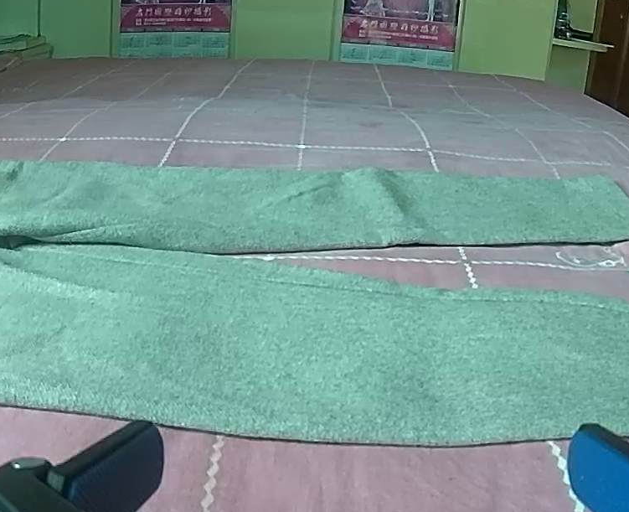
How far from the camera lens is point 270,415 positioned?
9.84 inches

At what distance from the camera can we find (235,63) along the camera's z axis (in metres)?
1.320

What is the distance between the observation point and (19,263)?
38.7 cm

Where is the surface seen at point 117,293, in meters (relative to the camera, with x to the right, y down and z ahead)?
(-0.115, 0.021, 0.348)

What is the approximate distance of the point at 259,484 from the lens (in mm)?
215

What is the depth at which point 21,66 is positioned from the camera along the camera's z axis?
1.370 m

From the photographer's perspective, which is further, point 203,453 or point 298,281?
point 298,281

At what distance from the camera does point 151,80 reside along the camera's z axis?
109.2 cm

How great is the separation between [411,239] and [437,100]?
64.1 cm

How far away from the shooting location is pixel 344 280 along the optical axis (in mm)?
373

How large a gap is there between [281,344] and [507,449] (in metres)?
0.121

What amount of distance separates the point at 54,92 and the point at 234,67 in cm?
41.4

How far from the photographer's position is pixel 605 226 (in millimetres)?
523

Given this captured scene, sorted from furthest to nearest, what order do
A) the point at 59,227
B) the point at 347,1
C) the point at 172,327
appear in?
the point at 347,1, the point at 59,227, the point at 172,327

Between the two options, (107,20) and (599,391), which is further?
(107,20)

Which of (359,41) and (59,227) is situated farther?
(359,41)

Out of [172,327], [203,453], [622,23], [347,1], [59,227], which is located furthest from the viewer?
[622,23]

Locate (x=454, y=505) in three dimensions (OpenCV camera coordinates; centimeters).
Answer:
(4.9, 9.0, 20.7)

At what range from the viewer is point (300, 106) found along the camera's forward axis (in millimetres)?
873

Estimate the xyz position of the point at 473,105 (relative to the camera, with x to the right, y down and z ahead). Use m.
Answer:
(0.269, -0.262, 1.021)

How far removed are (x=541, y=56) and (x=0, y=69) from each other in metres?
1.795

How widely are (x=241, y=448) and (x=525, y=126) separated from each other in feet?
2.431

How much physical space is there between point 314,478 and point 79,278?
0.224 metres
